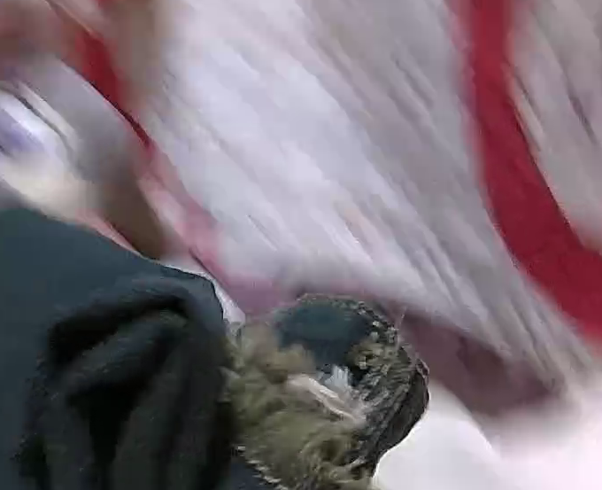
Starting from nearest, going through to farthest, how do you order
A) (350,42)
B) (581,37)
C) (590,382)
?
1. (581,37)
2. (590,382)
3. (350,42)

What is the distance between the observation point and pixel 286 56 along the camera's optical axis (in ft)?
1.134

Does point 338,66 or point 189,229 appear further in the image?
point 189,229

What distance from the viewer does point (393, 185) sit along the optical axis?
32.7cm

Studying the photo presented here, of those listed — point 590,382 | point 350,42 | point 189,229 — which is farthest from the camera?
point 189,229

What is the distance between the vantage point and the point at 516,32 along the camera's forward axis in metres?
0.227

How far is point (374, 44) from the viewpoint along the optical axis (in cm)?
29.5

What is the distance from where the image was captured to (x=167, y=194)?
393 mm

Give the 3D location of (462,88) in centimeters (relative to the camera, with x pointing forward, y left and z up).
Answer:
(26.2, -6.8, 6.6)

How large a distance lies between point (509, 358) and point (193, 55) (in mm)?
225

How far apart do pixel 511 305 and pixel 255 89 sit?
0.569ft

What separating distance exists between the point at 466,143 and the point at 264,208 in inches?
5.46

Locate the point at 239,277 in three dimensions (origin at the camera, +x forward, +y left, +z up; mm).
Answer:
(394, 37, -20)

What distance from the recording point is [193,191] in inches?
14.97

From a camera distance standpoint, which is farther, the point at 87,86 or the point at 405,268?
the point at 87,86

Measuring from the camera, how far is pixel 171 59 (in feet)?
1.164

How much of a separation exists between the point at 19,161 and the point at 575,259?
1.080 feet

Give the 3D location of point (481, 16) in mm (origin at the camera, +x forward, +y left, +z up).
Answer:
(237, -71, 89)

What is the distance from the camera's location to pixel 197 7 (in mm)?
342

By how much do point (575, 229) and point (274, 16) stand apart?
189mm

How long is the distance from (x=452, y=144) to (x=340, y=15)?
8.2 centimetres

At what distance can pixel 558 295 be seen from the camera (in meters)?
0.259
